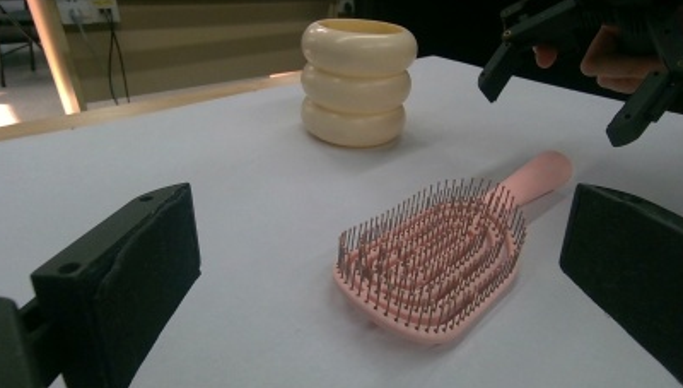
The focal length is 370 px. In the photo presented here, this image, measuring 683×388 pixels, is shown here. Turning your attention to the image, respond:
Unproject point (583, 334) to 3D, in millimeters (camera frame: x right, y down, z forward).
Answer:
(122, 71, 187)

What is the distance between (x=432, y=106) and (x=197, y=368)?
39.5cm

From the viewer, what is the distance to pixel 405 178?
307 millimetres

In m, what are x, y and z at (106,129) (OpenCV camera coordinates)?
(-0.225, -0.062, 0.352)

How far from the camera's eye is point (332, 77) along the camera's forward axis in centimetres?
31.3

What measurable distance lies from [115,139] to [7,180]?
0.086 meters

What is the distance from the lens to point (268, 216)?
0.830 feet

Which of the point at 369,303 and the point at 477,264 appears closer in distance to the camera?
the point at 369,303

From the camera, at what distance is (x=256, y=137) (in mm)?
356

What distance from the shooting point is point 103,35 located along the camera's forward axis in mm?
1261

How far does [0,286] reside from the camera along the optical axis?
18.9cm

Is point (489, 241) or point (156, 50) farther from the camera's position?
point (156, 50)

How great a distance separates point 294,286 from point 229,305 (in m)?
0.035

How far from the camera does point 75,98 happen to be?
1314 millimetres

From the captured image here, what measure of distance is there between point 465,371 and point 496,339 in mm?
27

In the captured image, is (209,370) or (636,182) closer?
(209,370)

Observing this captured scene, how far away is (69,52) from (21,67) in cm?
217.3

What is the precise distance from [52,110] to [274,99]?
2.317m

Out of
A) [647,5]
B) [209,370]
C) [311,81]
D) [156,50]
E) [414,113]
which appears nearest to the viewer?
[209,370]

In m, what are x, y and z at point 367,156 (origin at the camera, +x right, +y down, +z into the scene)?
(0.024, -0.034, 0.336)

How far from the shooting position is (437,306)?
0.591 feet

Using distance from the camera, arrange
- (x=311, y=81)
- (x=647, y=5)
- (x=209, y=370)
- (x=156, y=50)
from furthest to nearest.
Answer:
(x=156, y=50), (x=311, y=81), (x=647, y=5), (x=209, y=370)

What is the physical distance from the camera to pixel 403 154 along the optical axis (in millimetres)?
345
